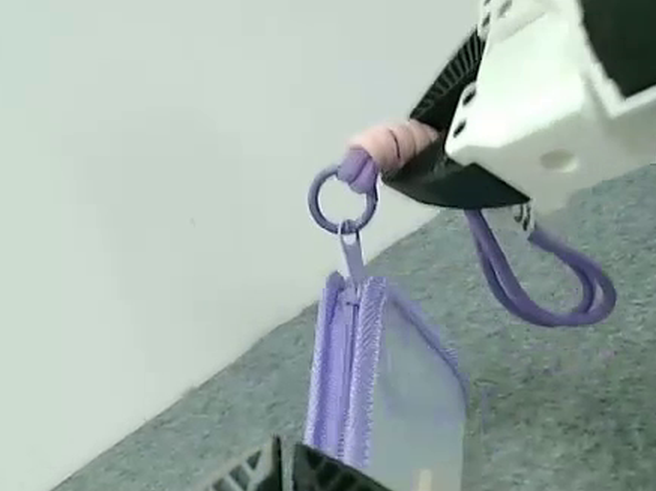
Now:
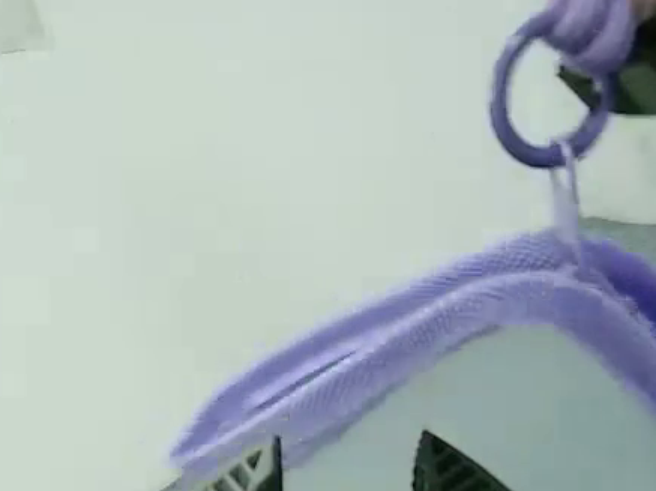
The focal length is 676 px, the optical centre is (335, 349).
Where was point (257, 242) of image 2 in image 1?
[210, 189]
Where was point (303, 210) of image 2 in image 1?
[255, 156]
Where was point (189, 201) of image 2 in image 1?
[140, 150]
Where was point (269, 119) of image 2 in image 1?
[216, 63]
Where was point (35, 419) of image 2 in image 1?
out of view
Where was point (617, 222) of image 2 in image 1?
hidden
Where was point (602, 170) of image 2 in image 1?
hidden
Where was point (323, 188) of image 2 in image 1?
[274, 133]
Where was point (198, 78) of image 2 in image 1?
[143, 22]
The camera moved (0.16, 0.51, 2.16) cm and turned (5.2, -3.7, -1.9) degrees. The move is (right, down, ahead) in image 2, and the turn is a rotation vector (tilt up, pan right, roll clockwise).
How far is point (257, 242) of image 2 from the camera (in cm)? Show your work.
Match in image 1: (210, 189)
Lens distortion: small
With the camera's turn undone = (210, 189) rotated by (-5.2, 3.7, 1.9) degrees = (261, 251)
Parallax in y = 251 − 242 = 9 px, too small to triangulate
Depth ≈ 57.8 cm
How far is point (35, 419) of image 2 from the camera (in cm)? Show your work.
Match in image 1: out of view, so can't triangulate
Depth ≈ 49.3 cm
